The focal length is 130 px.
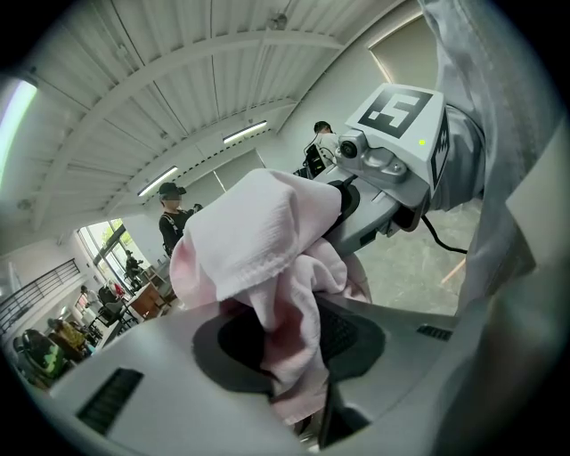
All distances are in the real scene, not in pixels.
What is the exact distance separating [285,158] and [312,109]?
238.3 centimetres

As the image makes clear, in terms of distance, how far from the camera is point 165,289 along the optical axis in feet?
9.594

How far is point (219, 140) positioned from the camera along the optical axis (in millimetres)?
3156

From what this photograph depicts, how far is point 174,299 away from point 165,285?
103.2 centimetres

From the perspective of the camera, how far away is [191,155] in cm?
297.1

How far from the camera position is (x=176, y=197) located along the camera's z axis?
3.420 ft

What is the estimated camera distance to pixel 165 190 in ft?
3.211

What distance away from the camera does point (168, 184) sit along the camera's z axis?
39.83 inches

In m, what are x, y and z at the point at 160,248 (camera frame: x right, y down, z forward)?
(-4.417, 0.785, 3.750)

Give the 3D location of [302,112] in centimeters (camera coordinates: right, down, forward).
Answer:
(48.6, -313.8, 300.2)

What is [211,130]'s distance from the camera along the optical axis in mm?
2264

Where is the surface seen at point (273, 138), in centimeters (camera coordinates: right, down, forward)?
(-41.2, -340.4, 459.4)

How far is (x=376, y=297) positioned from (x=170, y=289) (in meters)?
4.420

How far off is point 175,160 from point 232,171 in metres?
2.076

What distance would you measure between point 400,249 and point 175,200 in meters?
2.278

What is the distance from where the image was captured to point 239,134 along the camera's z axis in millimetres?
2697

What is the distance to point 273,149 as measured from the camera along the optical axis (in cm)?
471.6

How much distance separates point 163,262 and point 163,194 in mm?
4567
